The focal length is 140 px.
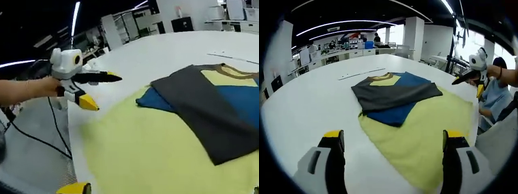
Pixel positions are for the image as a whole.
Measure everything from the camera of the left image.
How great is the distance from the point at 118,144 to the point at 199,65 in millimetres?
347

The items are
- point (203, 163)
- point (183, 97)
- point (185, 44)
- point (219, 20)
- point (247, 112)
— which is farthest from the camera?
point (219, 20)

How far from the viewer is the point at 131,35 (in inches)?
241.66

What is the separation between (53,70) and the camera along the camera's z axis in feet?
1.09

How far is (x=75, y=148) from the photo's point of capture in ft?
1.05

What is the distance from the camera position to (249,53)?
39.4cm

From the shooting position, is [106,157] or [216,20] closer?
[106,157]

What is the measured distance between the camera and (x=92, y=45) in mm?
5559

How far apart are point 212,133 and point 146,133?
0.377 feet

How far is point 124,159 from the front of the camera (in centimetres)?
22.2

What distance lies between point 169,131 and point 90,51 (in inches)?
221.17

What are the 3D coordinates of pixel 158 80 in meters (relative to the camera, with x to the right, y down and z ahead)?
(0.083, -0.050, 0.414)

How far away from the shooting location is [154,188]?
0.16 meters

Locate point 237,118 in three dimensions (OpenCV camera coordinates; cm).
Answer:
(17.1, 3.0, 18.2)

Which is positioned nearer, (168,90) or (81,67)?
(168,90)

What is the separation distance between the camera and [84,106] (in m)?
0.28

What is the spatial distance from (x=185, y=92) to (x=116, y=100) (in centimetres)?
20.0

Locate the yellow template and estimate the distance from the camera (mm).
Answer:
(162, 180), 160 mm
